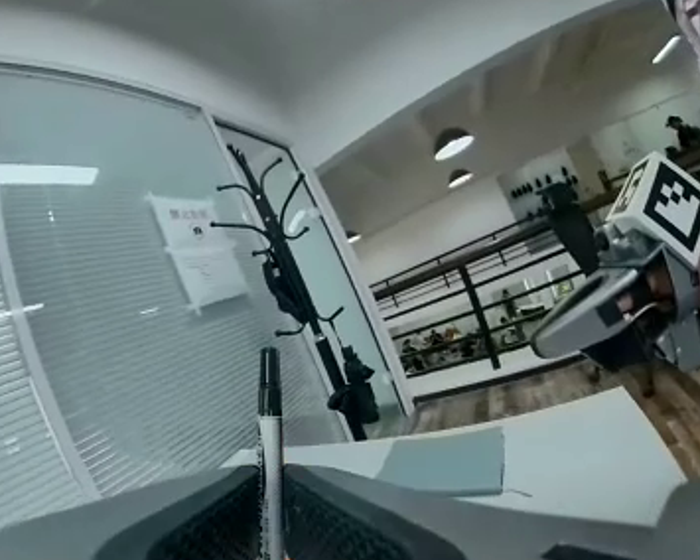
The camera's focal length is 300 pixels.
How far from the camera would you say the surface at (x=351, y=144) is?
2.43 metres
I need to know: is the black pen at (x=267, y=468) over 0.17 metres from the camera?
No
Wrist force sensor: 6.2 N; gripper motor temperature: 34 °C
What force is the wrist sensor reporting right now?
The wrist force sensor is reporting 6.2 N.
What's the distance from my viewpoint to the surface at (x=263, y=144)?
2.10 metres
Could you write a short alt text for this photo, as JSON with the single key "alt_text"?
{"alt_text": "A robot gripper holds a marker upright near a white table, with a glass wall, a black coat rack and a railing behind it."}
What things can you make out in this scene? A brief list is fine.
Marker, gripper jaws, white table, notebook-like flat object, coat rack, glass wall, posted papers, railing, hanging lamps, second gripper-like device with a square black-and-white tag.
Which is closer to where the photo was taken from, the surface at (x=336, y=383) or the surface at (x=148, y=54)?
The surface at (x=336, y=383)
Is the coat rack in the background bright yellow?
No, it's black.
